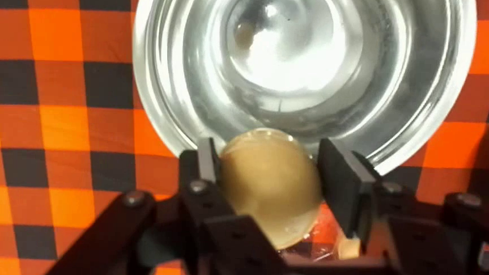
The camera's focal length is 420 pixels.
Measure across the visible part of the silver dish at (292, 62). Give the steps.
Physical size: about 20.5 cm
Opposite edges: (132, 44), (475, 44)
Size in the image = 475 - 132 = 343 px
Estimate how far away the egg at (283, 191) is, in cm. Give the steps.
Physical size: about 4.5 cm
Opposite edges: (229, 142), (317, 223)
Size in the image = sqrt((317 - 229)^2 + (223 - 142)^2) = 120 px
Depth = focal length * physical size / size in the image = 420 * 4.5 / 120 = 15.8 cm
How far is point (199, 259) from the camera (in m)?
0.109
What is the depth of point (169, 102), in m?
0.269
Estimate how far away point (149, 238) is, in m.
0.112
